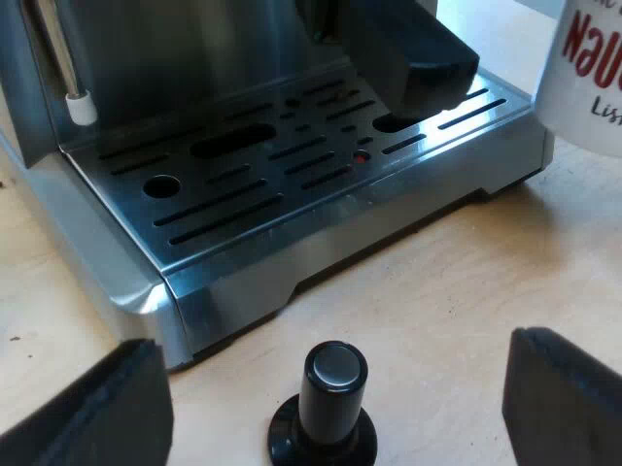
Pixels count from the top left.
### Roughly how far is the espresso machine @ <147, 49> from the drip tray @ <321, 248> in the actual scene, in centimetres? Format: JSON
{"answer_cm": 14.2}

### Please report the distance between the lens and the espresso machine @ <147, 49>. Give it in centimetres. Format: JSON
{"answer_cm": 31.8}

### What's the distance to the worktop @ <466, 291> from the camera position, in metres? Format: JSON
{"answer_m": 0.348}

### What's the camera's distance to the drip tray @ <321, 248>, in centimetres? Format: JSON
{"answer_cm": 30.8}

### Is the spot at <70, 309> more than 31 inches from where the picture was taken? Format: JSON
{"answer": false}

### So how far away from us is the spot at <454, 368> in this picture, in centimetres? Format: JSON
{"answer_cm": 30.9}

